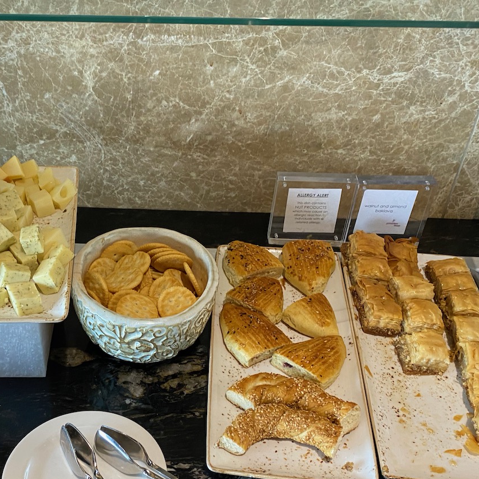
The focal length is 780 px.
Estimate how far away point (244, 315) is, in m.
0.951
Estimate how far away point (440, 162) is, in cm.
113.9
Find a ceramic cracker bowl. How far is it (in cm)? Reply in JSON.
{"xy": [145, 329], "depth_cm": 86.0}
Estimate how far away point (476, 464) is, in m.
0.834
